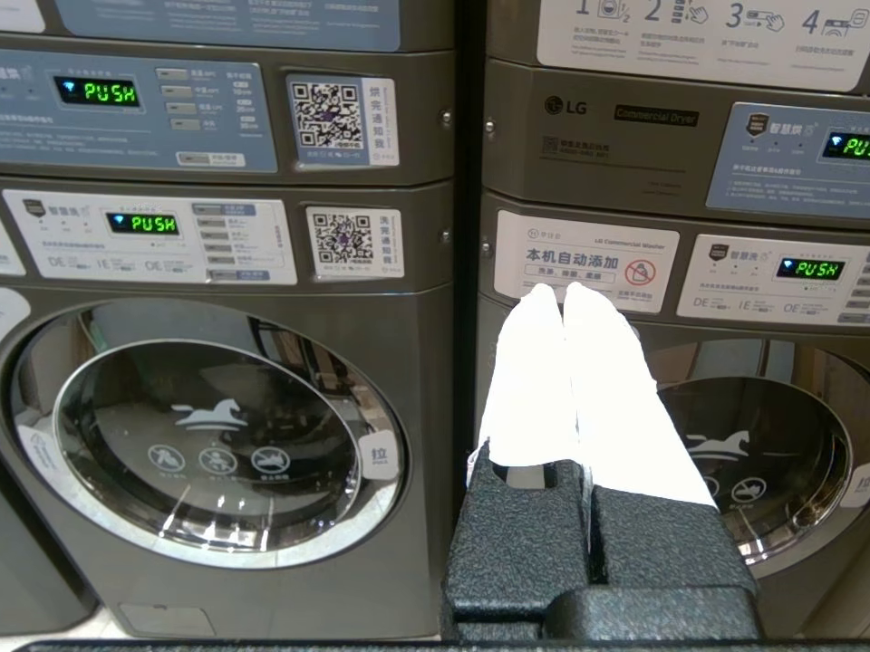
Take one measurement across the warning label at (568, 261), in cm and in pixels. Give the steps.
Real span ≈ 18.7 cm
Edges: (495, 252), (666, 273)
Apparent span = sqrt((666 - 495)^2 + (273 - 252)^2) = 172 px
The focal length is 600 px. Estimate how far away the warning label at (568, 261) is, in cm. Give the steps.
Depth = focal length * real span / apparent span = 600 * 18.7 / 172 = 65.2 cm
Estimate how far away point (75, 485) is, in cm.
86.7
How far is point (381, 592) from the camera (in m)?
1.078
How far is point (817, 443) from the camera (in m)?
0.845
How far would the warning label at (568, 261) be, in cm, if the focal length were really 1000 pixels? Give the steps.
Depth = focal length * real span / apparent span = 1000 * 18.7 / 172 = 108.7 cm
